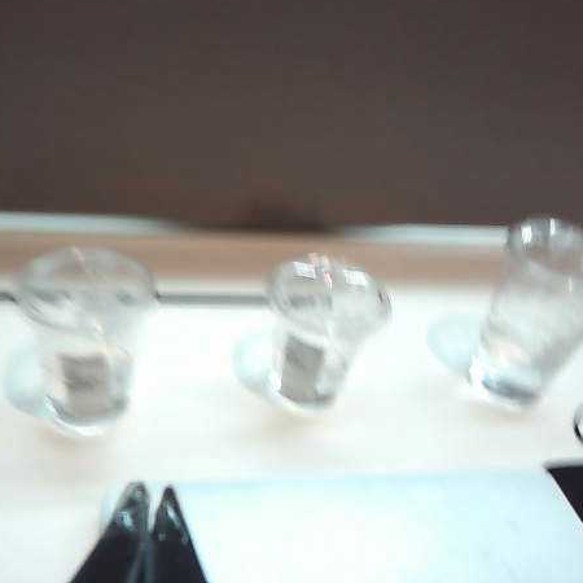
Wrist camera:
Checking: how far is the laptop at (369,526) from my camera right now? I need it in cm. 39.5 centimeters.
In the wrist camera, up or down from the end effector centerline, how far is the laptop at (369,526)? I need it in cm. Down 26.0 centimeters.
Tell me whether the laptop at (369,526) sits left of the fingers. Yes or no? No.
